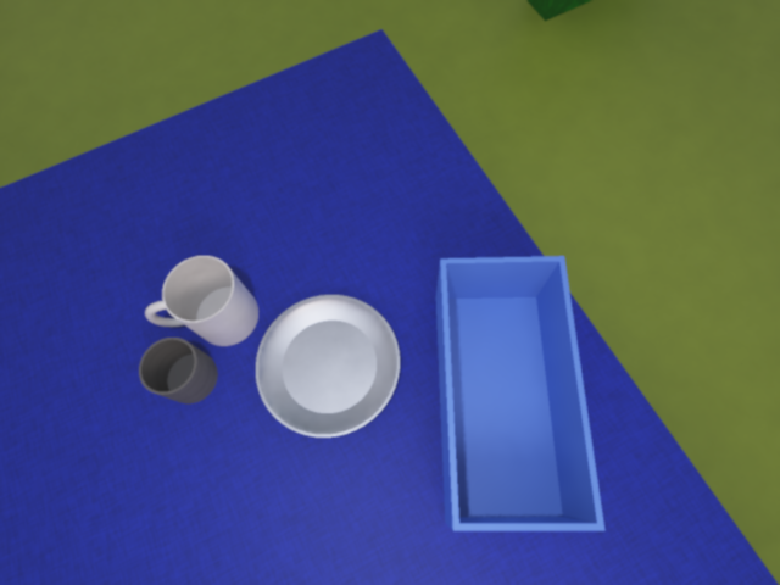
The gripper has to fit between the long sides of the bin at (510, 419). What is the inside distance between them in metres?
Approx. 0.115m
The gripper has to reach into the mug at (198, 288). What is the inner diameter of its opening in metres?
Approx. 0.073m
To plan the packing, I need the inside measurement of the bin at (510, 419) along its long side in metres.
Approx. 0.242m
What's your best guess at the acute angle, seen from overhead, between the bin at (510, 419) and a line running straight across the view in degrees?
Approx. 90 degrees
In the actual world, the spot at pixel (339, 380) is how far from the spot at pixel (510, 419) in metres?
Approx. 0.197m
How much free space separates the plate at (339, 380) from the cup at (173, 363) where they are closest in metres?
Approx. 0.050m
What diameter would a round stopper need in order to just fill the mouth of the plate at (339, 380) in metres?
Approx. 0.161m
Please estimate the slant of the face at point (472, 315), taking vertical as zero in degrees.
Approx. 90 degrees
